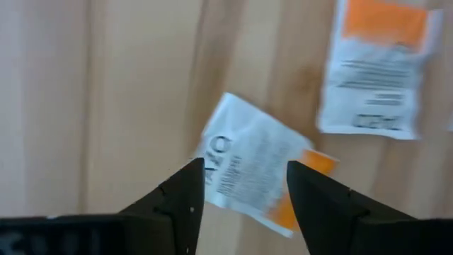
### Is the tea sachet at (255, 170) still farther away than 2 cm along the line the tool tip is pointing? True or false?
true

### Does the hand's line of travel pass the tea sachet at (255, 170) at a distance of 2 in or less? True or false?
true

